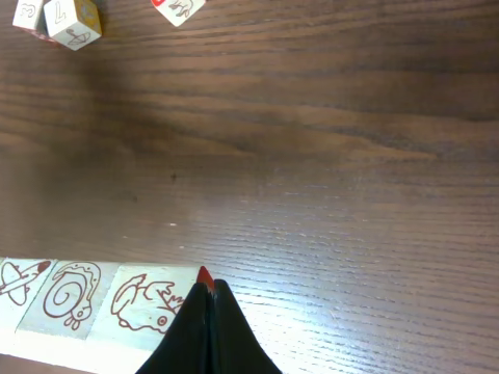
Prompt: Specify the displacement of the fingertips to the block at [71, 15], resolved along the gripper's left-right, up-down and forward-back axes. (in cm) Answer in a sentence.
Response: In the tool frame, the block at [71, 15] is offset from the fingertips by 9.9 centimetres left, 8.3 centimetres up and 21.2 centimetres forward.

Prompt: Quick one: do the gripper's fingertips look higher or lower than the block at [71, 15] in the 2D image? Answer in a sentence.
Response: The gripper's fingertips are lower in the 2D image.

